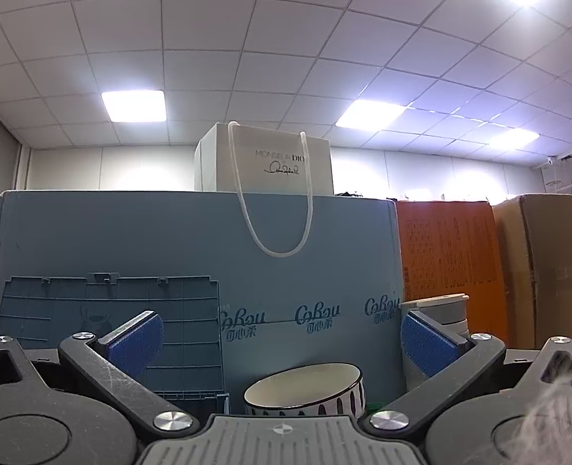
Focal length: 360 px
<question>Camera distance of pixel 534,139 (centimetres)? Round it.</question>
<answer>about 415 cm</answer>
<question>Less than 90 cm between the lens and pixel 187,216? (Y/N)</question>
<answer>Y</answer>
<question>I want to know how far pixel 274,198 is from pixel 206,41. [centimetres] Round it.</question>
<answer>about 244 cm</answer>
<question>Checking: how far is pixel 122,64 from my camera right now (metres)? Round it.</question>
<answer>about 2.48 m</answer>
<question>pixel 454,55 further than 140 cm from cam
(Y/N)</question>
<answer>Y</answer>
